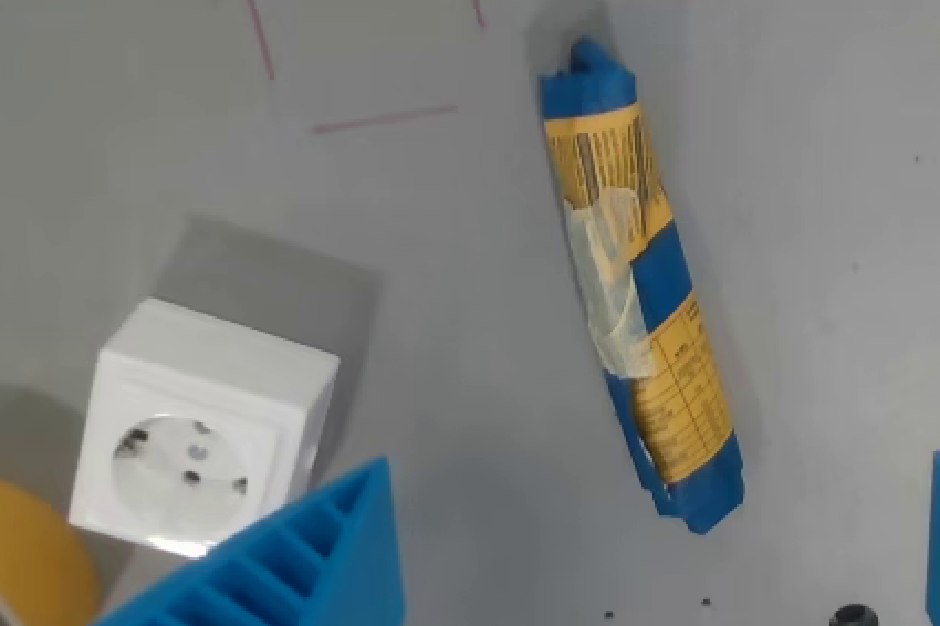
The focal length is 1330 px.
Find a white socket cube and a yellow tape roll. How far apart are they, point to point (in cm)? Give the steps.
White socket cube: pixel (206, 408), depth ≈ 40.0 cm
Yellow tape roll: pixel (12, 547), depth ≈ 43.9 cm
Difference across the image ≈ 8.8 cm
Depth difference = 43.9 - 40.0 = 3.9 cm
Distance = √(difference across the image² + depth difference²) = √(8.8² + 3.9²) = 9.6 cm
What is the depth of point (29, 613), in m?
0.434
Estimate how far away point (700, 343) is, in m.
0.424
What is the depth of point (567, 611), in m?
0.487
